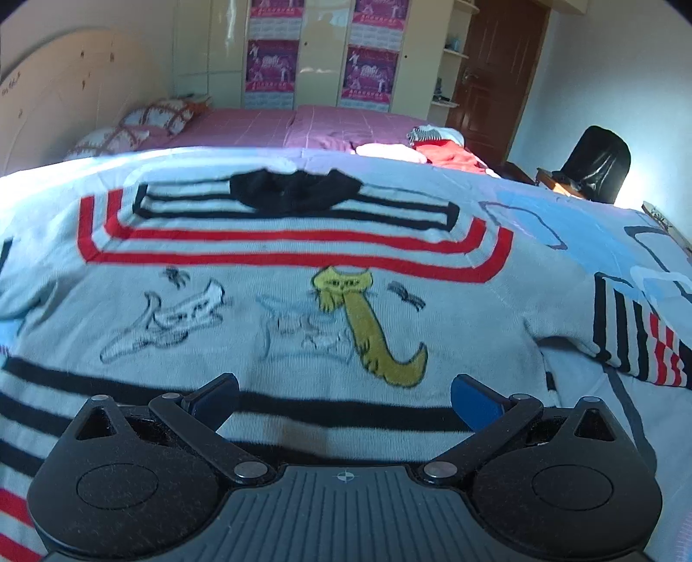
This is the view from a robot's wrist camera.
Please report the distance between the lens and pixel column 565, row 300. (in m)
0.283 m.
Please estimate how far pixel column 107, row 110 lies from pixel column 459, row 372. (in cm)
188.2 cm.
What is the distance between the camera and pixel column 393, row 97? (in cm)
221.3 cm.
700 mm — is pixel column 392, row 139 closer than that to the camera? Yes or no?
No.
